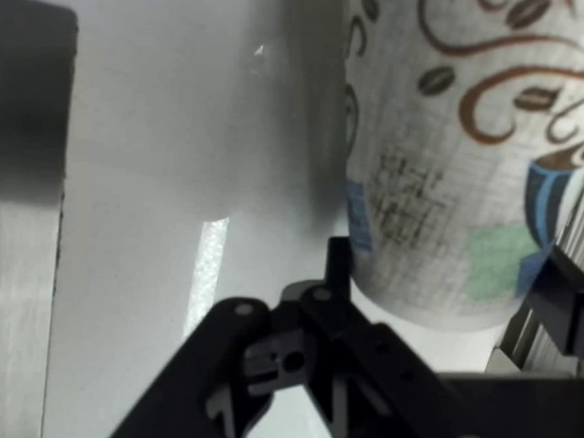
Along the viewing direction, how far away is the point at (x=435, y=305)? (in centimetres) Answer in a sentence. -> The point at (x=435, y=305) appears at a camera distance of 12.1 cm.
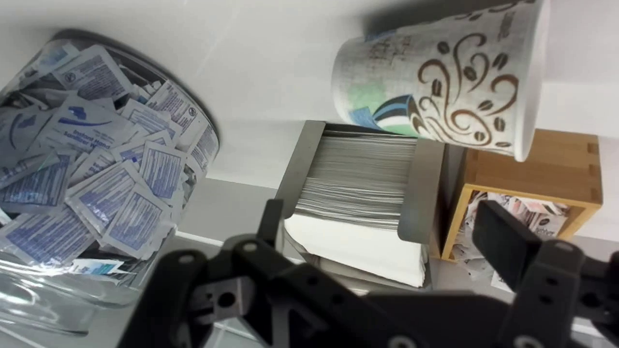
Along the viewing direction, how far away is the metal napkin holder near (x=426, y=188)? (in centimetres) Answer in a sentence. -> The metal napkin holder near (x=426, y=188) appears at a camera distance of 28.3 cm.
